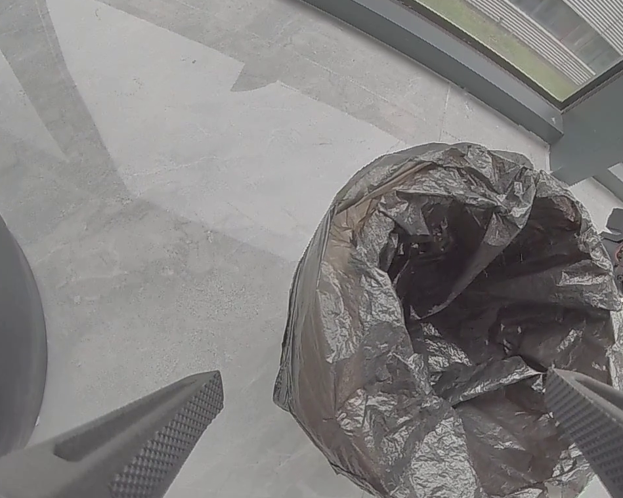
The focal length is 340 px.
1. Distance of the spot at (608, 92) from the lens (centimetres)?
42.4 centimetres.
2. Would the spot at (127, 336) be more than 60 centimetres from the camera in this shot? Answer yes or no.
No.
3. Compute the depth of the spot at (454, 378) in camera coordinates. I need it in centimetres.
26.3 centimetres.
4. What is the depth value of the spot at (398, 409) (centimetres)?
14.1 centimetres.
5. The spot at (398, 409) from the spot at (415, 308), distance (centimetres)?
15.1 centimetres.
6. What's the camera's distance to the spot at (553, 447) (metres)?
0.179 metres.
